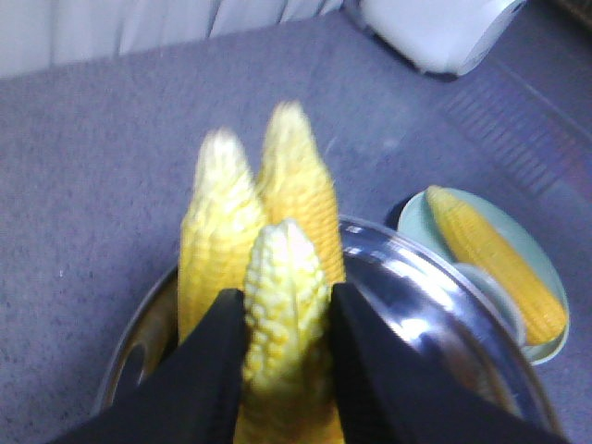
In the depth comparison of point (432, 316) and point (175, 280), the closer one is point (175, 280).
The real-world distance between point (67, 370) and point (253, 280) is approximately 258 mm.
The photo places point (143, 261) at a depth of 376 mm.
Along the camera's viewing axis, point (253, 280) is 112 mm out.
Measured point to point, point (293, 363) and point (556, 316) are 417 mm apart.
